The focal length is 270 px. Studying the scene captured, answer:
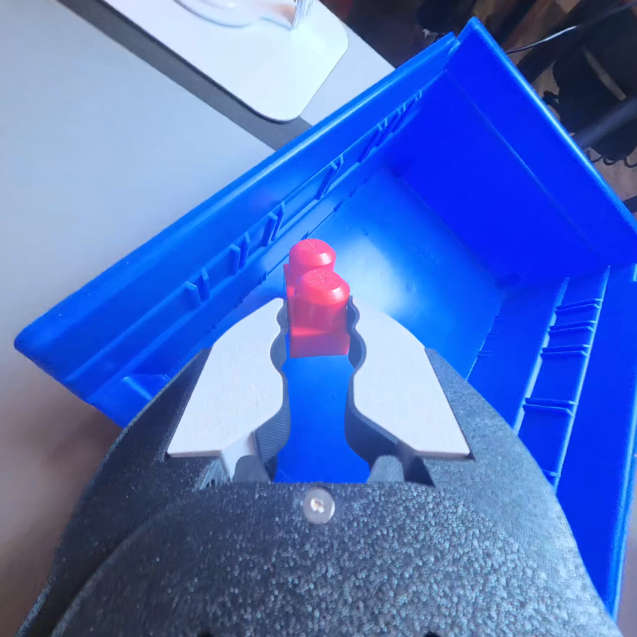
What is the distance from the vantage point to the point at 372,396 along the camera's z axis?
0.250 ft

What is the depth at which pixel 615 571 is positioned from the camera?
110mm

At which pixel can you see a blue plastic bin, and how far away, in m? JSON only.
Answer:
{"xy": [448, 224], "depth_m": 0.268}

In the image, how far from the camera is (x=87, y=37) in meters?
0.18

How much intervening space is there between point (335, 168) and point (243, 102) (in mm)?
144

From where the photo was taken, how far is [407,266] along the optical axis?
0.783ft

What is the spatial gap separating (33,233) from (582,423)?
12.89 inches

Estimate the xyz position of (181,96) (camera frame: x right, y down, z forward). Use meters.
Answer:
(-0.101, -0.164, 0.197)

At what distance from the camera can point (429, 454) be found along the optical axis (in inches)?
2.44

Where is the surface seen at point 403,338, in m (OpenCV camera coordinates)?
(0.031, 0.007, 0.099)

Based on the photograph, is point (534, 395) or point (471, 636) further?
point (534, 395)

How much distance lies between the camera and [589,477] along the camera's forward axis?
136mm

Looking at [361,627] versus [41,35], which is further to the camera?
[41,35]

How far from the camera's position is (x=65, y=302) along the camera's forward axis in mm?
64

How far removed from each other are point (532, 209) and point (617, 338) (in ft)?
0.37

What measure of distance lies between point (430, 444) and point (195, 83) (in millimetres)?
279

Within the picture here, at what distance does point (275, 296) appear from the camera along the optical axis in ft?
0.63

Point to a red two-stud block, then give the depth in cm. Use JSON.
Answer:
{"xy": [317, 303], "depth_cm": 11.9}

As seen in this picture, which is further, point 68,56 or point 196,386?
point 68,56
